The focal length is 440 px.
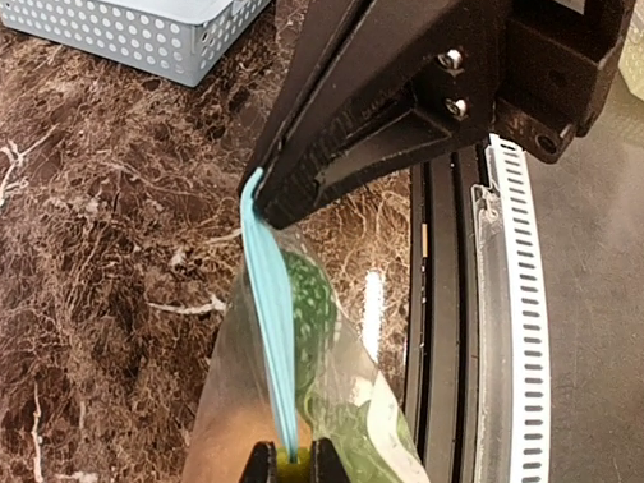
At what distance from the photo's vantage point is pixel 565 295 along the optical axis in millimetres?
344

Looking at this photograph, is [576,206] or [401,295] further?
[576,206]

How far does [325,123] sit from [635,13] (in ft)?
2.16

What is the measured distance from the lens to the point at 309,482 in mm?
85

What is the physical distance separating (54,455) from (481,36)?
30.2cm

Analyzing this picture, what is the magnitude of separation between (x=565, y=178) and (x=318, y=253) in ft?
0.93

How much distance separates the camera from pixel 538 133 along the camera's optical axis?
0.386 feet

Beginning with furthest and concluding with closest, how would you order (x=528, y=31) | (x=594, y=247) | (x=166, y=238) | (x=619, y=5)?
(x=594, y=247) > (x=166, y=238) > (x=528, y=31) > (x=619, y=5)

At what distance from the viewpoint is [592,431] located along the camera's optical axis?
0.29m

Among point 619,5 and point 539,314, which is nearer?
point 619,5

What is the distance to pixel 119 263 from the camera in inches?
11.10

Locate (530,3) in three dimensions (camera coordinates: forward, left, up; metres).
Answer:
(0.093, -0.055, 0.060)

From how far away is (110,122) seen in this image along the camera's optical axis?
0.33 metres

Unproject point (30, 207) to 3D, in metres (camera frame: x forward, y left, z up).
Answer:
(0.283, 0.223, 0.025)

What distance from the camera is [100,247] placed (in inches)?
11.17

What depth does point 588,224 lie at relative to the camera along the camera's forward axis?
0.39 meters

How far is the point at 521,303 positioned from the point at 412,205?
0.12 meters

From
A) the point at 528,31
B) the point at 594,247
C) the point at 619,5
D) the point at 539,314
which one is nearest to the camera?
the point at 619,5

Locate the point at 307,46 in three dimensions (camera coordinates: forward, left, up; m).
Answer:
(0.101, 0.003, 0.048)

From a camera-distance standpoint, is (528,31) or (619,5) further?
(528,31)

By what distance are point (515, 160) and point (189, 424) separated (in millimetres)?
369

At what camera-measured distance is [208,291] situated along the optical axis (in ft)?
0.94

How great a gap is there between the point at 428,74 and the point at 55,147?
32.1 cm
